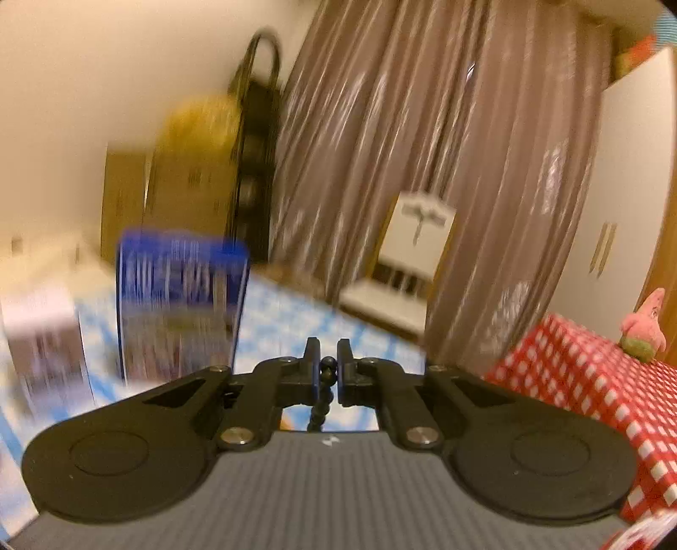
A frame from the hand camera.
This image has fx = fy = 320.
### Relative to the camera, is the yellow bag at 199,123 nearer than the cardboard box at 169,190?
no

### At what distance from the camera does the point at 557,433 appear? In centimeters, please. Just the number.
5

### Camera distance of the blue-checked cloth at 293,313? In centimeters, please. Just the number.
100

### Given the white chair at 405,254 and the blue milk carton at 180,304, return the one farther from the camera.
white chair

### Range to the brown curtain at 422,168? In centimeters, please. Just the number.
165

